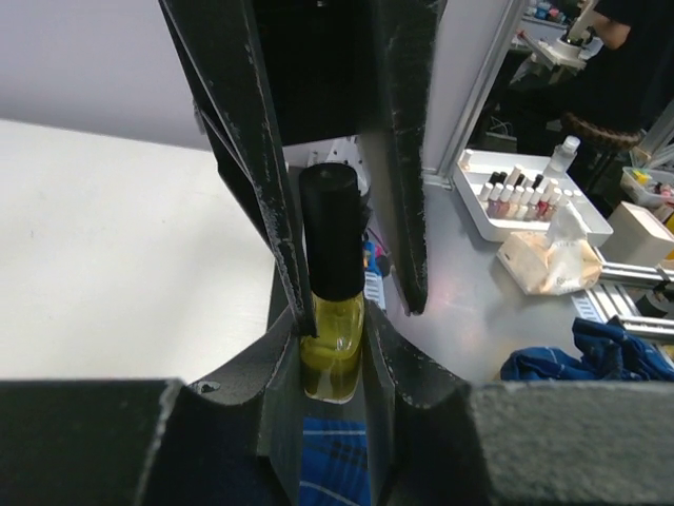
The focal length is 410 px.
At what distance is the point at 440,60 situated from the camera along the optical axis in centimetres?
74.0

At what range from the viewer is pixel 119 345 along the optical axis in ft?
1.593

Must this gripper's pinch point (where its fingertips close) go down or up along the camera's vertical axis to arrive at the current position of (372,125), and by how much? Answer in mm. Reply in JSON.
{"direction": "up", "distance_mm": 53}

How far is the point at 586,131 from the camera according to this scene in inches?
67.39

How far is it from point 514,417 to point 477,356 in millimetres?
583

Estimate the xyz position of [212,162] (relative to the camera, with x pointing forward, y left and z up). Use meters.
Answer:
(0.774, 0.239, 0.181)

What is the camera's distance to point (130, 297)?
21.04 inches

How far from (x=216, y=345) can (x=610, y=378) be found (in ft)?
1.539

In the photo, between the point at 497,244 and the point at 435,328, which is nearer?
the point at 435,328

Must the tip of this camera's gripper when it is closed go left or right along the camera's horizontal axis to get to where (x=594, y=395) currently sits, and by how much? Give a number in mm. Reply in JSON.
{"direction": "right", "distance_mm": 23}

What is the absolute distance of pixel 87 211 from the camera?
628mm

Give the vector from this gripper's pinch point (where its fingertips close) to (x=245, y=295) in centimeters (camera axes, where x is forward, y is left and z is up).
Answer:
(42.4, 12.8, -3.3)

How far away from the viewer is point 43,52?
2.339 ft

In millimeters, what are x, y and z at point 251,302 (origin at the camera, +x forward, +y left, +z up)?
(567, 121, -58)

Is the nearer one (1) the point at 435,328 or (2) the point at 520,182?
(1) the point at 435,328

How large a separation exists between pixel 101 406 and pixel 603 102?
2061 mm

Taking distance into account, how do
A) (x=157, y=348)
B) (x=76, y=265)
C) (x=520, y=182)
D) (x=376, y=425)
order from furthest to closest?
(x=520, y=182) > (x=76, y=265) > (x=157, y=348) > (x=376, y=425)

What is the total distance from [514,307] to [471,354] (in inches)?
5.40

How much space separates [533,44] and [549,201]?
4.497 feet

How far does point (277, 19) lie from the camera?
11.9cm

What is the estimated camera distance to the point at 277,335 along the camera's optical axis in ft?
0.348

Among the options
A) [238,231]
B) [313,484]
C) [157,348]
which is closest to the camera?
[313,484]

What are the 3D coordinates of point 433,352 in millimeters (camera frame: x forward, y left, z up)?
(566, -129, -127)

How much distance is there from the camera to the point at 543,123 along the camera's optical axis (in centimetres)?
200.6

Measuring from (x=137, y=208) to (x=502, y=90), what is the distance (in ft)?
6.301

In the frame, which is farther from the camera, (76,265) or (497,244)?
(497,244)

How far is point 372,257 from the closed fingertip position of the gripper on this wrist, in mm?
520
